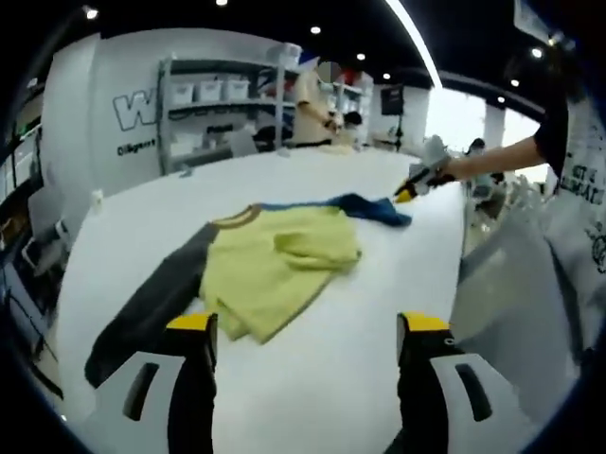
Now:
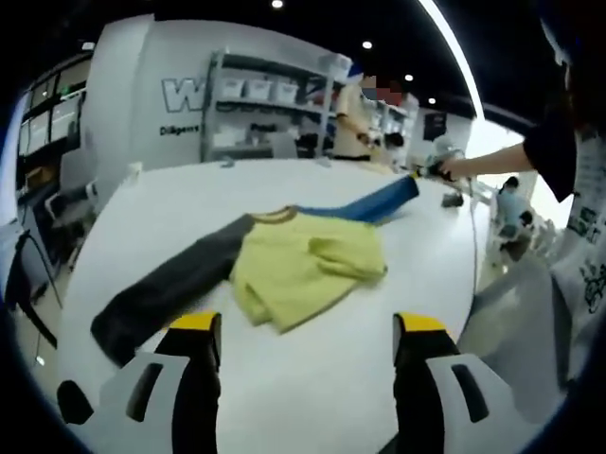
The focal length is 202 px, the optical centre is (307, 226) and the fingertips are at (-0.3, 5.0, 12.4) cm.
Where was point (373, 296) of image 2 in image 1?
[350, 285]
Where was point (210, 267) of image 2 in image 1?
[180, 285]
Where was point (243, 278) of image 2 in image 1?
[213, 292]
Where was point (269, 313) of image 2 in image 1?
[245, 325]
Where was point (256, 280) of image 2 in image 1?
[226, 292]
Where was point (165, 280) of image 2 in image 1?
[141, 308]
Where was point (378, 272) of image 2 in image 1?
[352, 259]
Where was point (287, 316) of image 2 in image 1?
[265, 324]
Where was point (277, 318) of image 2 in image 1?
[254, 329]
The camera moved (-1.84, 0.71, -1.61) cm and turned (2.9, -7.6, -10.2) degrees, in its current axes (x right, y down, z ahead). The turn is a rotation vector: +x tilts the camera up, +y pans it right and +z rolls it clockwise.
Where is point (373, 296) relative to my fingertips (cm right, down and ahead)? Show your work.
Match in image 1: (350, 285)
Lens distortion: too large to triangulate
Depth by eye: about 29.0 cm
Right of the camera: about 10.4 cm
Down from the camera: about 11.0 cm
From the fingertips = (right, down, depth) - fingertips = (10.4, 11.0, 29.0) - (-0.3, 5.0, 12.4) = (10.7, 6.0, 16.6) cm
Between the fingers? no
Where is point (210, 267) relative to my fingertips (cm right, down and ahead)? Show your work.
Match in image 1: (180, 285)
Lens distortion: too large to triangulate
Depth by eye: about 26.6 cm
Right of the camera: about -14.1 cm
Down from the camera: about 6.0 cm
From the fingertips = (right, down, depth) - fingertips = (-14.1, 6.0, 26.6) - (-0.3, 5.0, 12.4) = (-13.8, 1.0, 14.2) cm
Between the fingers? no
